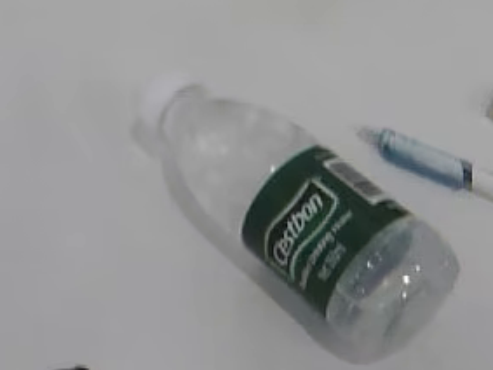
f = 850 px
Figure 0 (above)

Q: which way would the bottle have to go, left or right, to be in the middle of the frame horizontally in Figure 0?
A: left
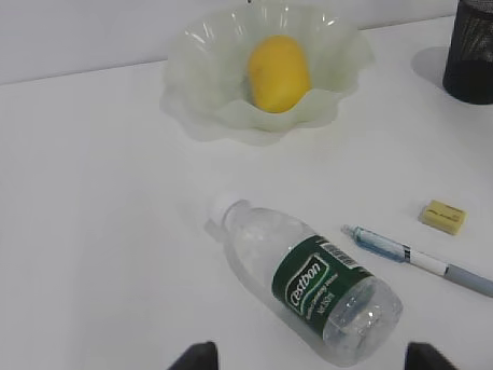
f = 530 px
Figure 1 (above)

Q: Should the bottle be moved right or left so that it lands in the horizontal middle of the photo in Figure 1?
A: left
